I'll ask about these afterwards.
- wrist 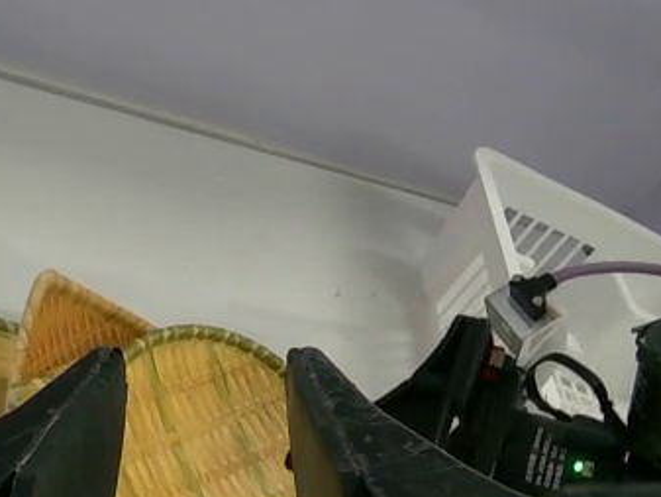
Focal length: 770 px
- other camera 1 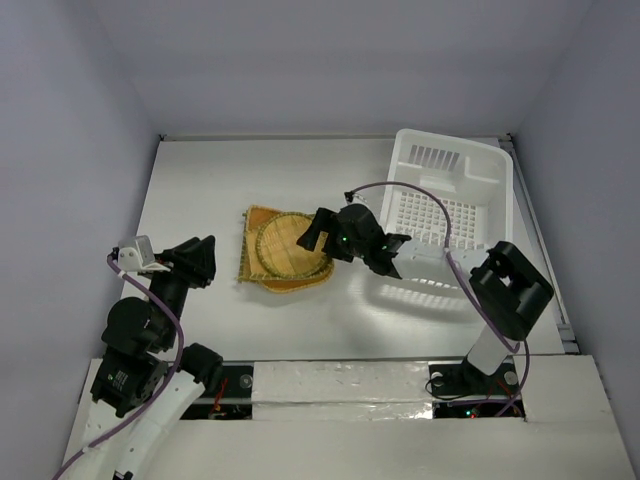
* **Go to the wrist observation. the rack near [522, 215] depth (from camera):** 76.7cm
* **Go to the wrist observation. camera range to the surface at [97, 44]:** 73.8cm
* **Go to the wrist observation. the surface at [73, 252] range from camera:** 58.3cm
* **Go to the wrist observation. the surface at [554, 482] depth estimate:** 38.1cm
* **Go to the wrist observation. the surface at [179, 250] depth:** 65.1cm
